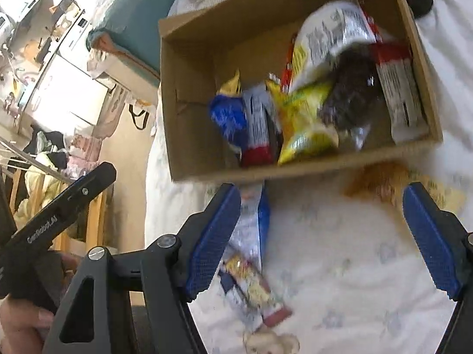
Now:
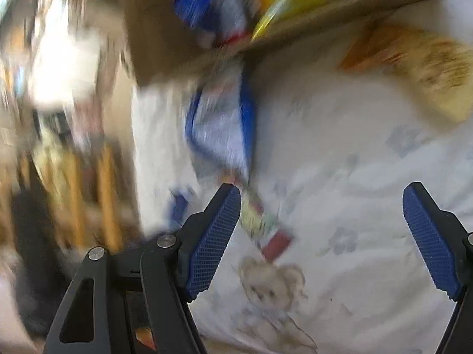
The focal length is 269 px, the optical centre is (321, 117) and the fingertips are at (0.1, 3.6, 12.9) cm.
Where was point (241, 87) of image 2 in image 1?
[261, 197]
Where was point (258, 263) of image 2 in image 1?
[261, 331]
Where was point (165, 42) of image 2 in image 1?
[197, 142]
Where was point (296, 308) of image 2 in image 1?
out of view
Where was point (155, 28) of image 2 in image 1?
[189, 126]
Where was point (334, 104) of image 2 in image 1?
[335, 219]
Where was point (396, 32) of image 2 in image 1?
[391, 172]
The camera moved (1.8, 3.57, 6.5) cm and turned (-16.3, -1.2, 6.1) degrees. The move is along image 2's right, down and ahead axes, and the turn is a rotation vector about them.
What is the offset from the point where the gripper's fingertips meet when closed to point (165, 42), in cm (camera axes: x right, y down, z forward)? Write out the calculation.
In image 1: (197, 142)
Lens distortion: too large to triangulate
Estimated depth: about 25.0 cm
Right of the camera: about -17.0 cm
Down from the camera: about -8.2 cm
From the fingertips = (right, down, depth) - fingertips = (-17.0, -8.2, 25.0) - (0.1, 3.6, 12.9) = (-17.1, -11.8, 12.1) cm
Is that point where the fingertips would close? no
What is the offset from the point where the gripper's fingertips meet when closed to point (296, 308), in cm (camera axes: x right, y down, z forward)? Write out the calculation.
In image 1: out of view, so can't triangulate
Estimated depth: about 18.7 cm
Right of the camera: about -2.1 cm
Down from the camera: about 16.5 cm
From the fingertips = (right, down, depth) - fingertips = (-2.1, 16.5, 18.7) - (0.1, 3.6, 12.9) = (-2.2, 12.9, 5.8) cm
Is that point where the fingertips would close? no
